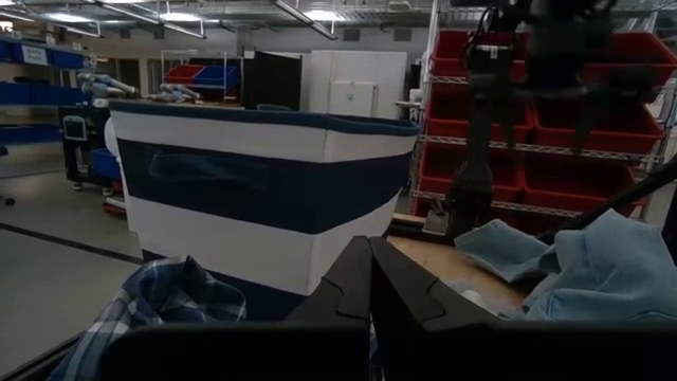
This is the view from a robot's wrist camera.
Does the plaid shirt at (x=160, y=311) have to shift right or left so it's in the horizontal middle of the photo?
right
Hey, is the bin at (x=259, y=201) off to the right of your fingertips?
no
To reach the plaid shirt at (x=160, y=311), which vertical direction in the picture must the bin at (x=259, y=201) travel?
down
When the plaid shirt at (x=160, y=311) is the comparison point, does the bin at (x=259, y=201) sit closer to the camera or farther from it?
farther
